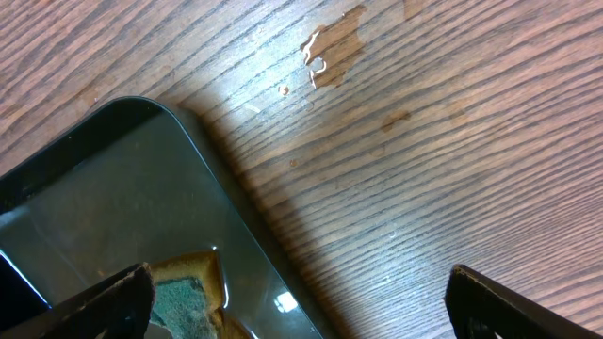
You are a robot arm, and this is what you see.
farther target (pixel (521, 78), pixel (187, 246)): pixel (187, 246)
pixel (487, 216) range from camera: 0.19 metres
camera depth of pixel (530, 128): 0.17 metres
